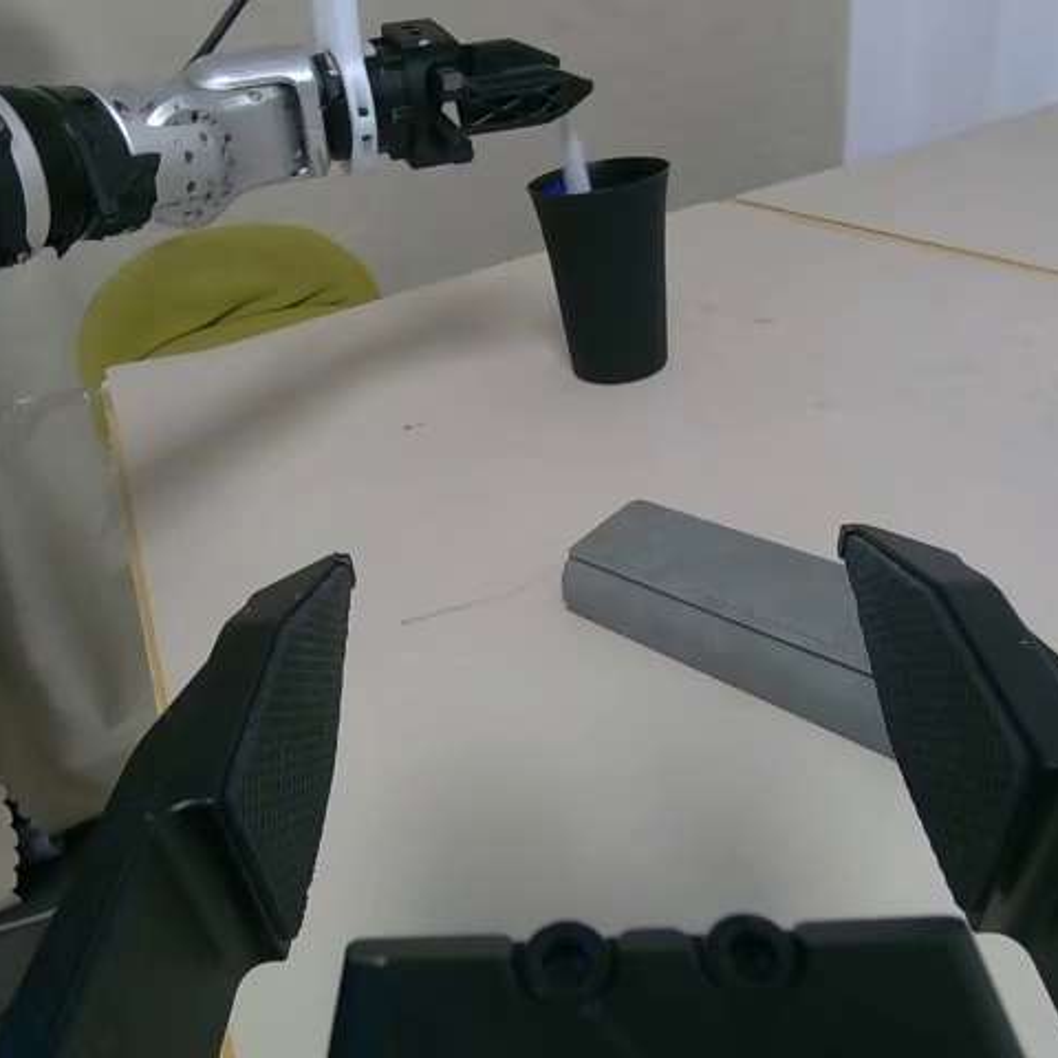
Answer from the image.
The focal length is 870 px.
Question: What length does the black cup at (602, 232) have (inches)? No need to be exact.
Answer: I'd guess 5 inches.

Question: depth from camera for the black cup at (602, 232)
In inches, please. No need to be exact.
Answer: The depth is 19 inches.

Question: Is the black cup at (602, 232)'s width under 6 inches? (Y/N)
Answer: Y

